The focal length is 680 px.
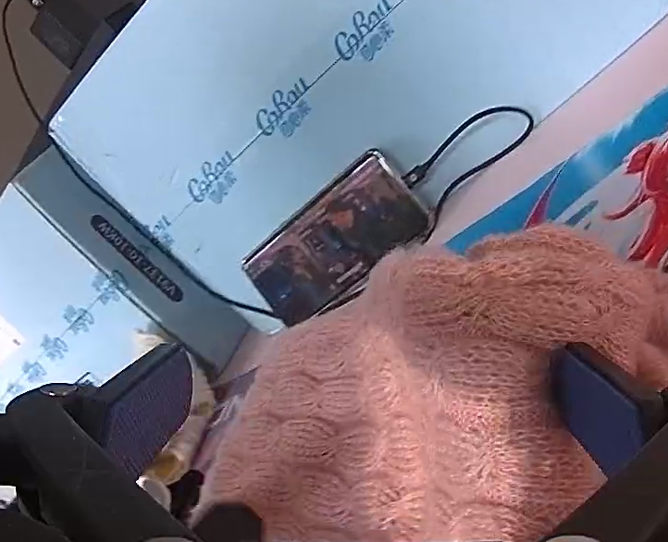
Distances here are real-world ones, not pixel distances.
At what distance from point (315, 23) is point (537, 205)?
0.683 ft

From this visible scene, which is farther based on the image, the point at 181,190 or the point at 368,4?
the point at 181,190

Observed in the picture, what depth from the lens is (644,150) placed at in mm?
336

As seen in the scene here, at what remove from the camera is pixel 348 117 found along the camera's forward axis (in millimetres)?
504

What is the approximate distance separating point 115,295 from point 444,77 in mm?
365

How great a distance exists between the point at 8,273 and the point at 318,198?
36.7 cm

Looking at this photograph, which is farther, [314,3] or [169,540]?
[314,3]

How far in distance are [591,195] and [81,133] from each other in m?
0.41

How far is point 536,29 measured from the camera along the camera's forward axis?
1.480ft

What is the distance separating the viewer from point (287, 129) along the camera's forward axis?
517 millimetres

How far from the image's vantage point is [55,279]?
65.3 centimetres

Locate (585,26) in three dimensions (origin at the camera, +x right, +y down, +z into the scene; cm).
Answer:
(17.8, -17.1, 44.5)

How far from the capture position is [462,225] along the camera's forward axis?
0.47m

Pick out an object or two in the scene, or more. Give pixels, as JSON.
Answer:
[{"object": "pink sweater", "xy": [448, 388]}]

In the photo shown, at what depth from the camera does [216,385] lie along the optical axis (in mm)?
637

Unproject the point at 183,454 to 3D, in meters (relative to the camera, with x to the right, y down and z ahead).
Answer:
(-0.116, 0.144, 0.517)

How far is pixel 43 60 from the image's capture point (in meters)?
3.15

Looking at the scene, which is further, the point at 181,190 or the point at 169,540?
the point at 181,190
